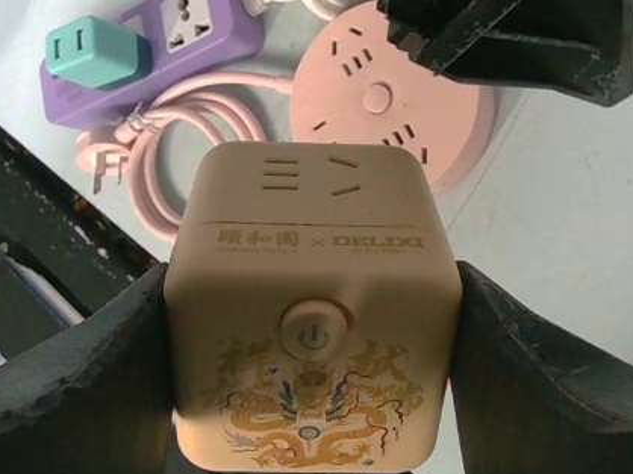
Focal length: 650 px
> closer one? the beige cube adapter / the purple power strip
Answer in a sentence.
The beige cube adapter is closest.
> Give your best guess for how wide the beige cube adapter is. Tell me briefly.
About 5.3 cm across.
> If you stretched a string from the purple power strip at <202, 34> straight to the beige cube adapter at <314, 291>, how long would it be? Tell me briefly.
Around 28.8 cm, point to point.
